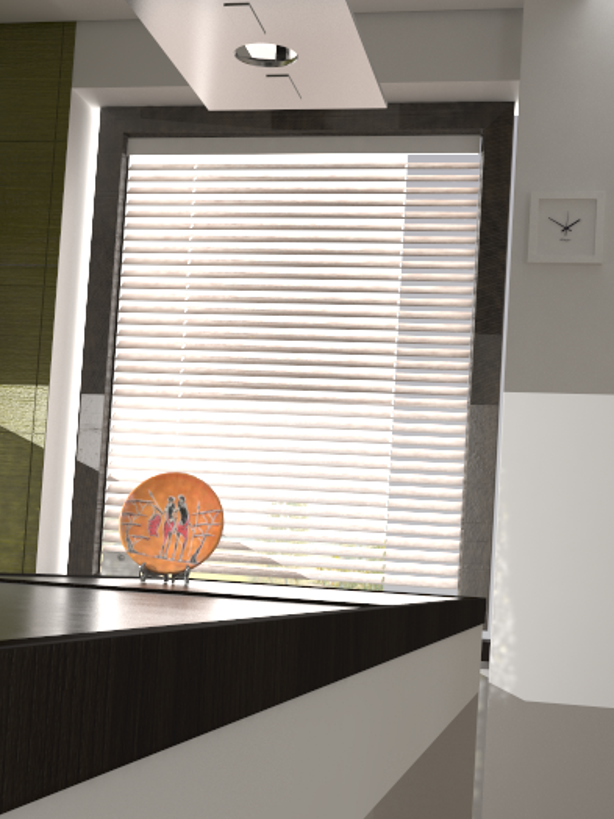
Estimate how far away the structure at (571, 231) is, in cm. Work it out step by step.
Opposite edges: (529, 226), (604, 226)
True size: about 18.7 cm
Apparent size = 604 - 529 = 75 px
Focal length: about 1390 px
Depth = focal length * true size / apparent size = 1390 * 18.7 / 75 = 346.6 cm
